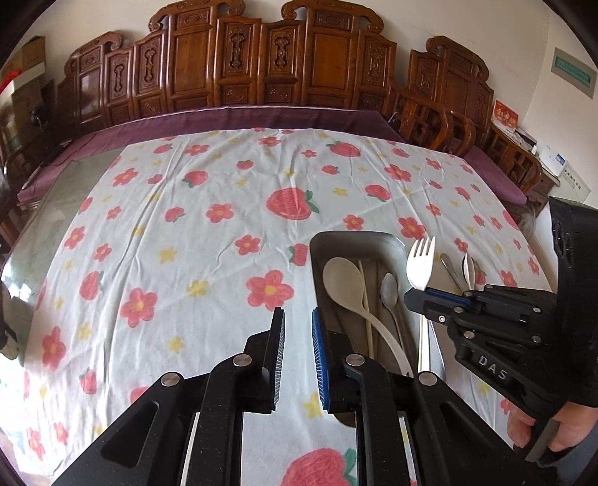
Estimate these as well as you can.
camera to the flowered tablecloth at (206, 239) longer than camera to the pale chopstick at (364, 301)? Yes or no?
yes
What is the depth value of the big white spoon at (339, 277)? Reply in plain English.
The distance between the lens and the big white spoon at (339, 277) is 0.267 m.
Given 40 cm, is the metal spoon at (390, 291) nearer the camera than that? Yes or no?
yes
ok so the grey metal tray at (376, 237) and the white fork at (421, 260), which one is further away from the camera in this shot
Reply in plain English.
Looking at the grey metal tray at (376, 237) and the white fork at (421, 260), the one further back is the grey metal tray.
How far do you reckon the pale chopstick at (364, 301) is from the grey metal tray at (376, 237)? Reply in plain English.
As the crow flies, the pale chopstick at (364, 301) to the grey metal tray at (376, 237) is 0.080 m.
